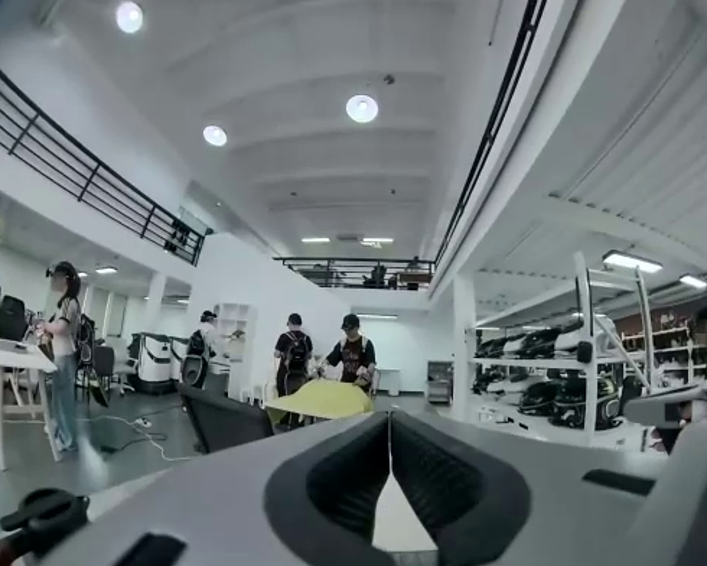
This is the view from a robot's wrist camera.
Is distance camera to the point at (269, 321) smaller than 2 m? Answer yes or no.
No
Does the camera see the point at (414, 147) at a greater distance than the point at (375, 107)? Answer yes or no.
Yes
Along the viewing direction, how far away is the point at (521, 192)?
1.31 m
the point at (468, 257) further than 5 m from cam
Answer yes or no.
No
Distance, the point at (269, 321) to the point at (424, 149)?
5.05 m
